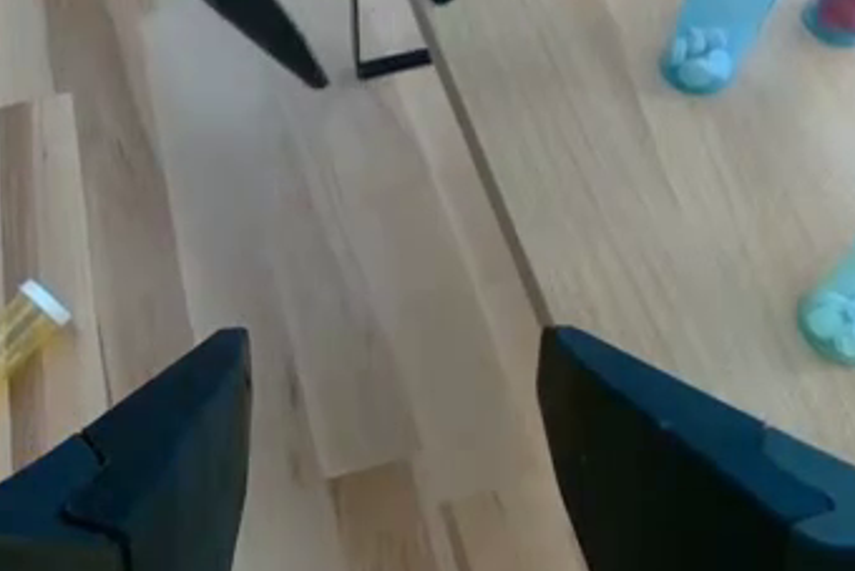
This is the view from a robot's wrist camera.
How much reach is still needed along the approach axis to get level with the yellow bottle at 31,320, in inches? 10
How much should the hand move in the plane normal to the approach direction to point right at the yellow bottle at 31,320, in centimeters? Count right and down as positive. (-15, 12)
